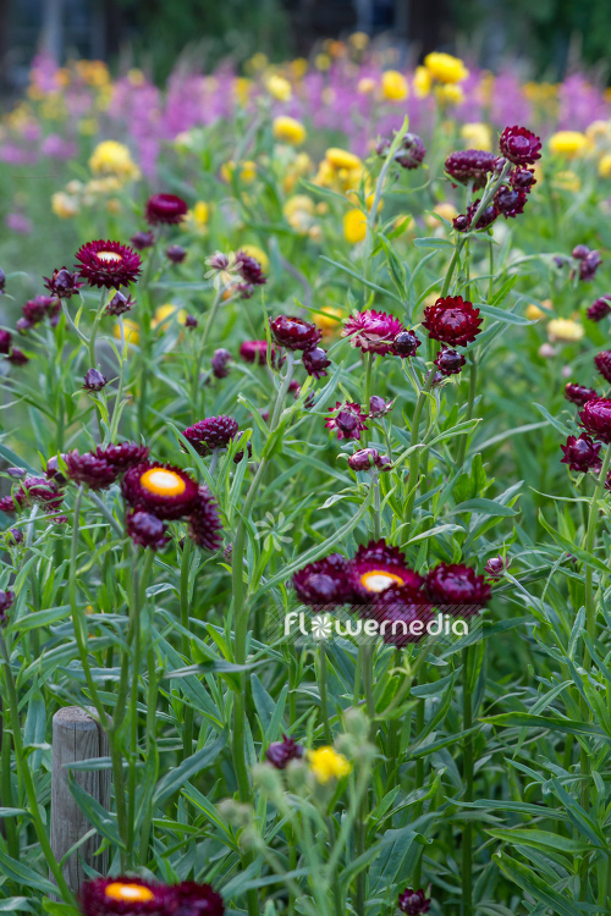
- Does a 2.3 centimeters opening suffice to grasp the weathered wood stake across its width? True or false?
- False
- Please, the length of the maroon flower head near (108,264), in centimetres?
- ~5.1 centimeters
- What is the real-world size of the burgundy strawflower near (160,490) at its longest, in centimetres?
- ~4.9 centimeters
- Between the burgundy strawflower near (160,490) and the weathered wood stake, which is nearer the lens?
- The burgundy strawflower
